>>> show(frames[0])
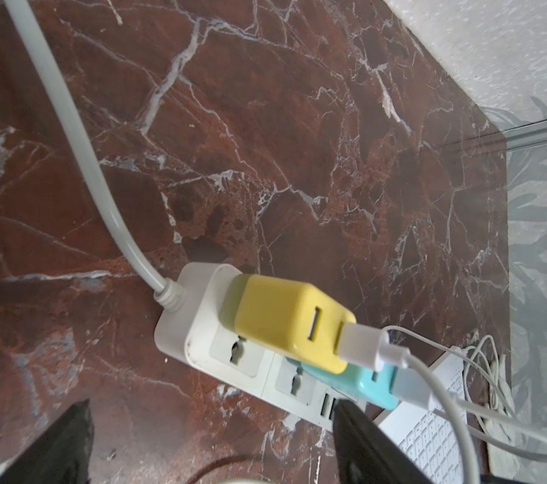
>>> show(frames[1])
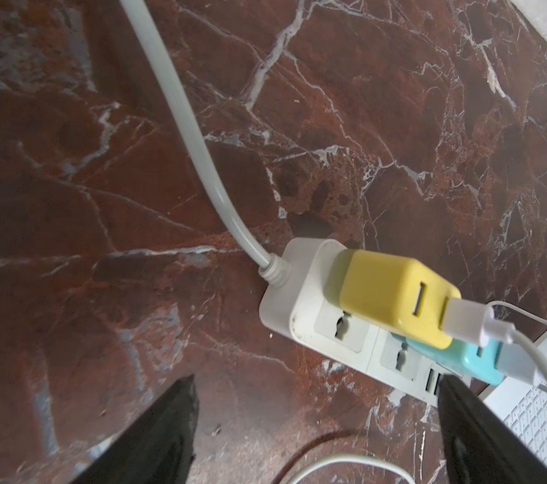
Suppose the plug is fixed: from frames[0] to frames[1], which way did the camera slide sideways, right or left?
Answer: left
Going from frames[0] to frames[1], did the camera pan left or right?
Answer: left
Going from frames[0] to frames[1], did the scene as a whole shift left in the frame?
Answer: no
